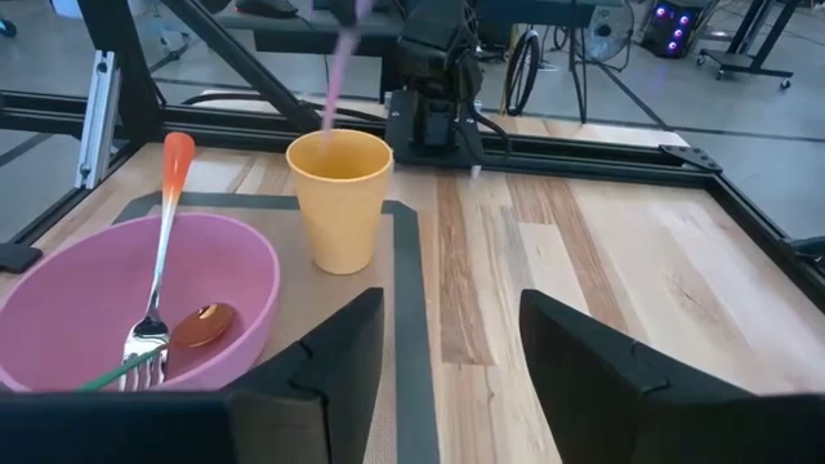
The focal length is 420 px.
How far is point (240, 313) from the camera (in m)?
0.311
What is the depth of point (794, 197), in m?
2.253
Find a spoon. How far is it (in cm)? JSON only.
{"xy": [197, 324], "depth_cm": 29.6}
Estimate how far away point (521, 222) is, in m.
0.446
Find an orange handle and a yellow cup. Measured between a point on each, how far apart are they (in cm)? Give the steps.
Orange handle: at (163, 251), depth ≈ 28.5 cm
Yellow cup: at (339, 201), depth ≈ 30.3 cm
Gap across the image ≈ 12.4 cm
Depth gap = 30.3 − 28.5 = 1.8 cm
Total distance = √(gap across the image² + depth gap²) = √(12.4² + 1.8²) = 12.5 cm
